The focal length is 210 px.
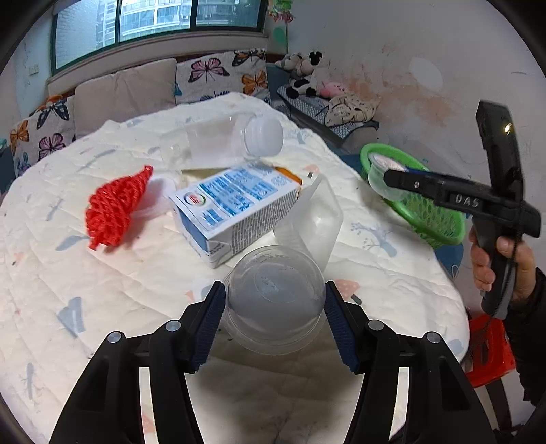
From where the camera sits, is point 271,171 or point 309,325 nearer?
point 309,325

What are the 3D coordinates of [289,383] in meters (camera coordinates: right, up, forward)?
(0.013, -0.107, 0.121)

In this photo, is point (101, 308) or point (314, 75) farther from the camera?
point (314, 75)

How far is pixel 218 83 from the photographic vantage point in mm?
874

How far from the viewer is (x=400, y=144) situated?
1.999ft

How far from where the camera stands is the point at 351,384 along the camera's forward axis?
120 mm

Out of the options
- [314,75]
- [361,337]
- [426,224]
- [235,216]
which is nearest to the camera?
[361,337]

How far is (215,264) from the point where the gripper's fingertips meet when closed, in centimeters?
6.1

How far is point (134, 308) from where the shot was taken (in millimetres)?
138

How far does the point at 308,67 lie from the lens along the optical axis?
3.247ft

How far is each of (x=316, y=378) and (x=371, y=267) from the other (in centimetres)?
12.0

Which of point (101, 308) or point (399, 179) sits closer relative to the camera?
point (101, 308)

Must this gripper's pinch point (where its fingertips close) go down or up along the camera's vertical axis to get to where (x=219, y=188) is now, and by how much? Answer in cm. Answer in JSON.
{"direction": "up", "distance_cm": 7.3}

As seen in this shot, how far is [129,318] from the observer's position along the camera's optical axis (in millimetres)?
132

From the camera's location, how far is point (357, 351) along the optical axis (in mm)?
63

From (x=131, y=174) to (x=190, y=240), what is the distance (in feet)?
0.565

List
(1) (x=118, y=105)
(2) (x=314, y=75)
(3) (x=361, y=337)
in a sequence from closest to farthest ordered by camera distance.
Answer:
(3) (x=361, y=337), (1) (x=118, y=105), (2) (x=314, y=75)

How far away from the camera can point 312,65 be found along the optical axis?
0.968 m

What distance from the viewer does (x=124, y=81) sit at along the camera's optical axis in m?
0.626

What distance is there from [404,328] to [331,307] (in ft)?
0.386

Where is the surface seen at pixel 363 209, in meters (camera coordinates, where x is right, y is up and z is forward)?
(0.115, 0.029, 0.247)

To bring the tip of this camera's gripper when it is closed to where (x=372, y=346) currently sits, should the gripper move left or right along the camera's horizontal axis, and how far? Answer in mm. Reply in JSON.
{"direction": "right", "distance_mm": 38}

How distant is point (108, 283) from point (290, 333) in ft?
0.538

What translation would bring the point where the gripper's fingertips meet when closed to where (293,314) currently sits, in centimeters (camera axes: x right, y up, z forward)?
(1.2, -0.9, -2.3)

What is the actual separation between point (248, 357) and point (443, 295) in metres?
0.225

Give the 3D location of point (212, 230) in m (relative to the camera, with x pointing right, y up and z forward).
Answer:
(-0.042, 0.001, 0.146)

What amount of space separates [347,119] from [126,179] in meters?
1.003
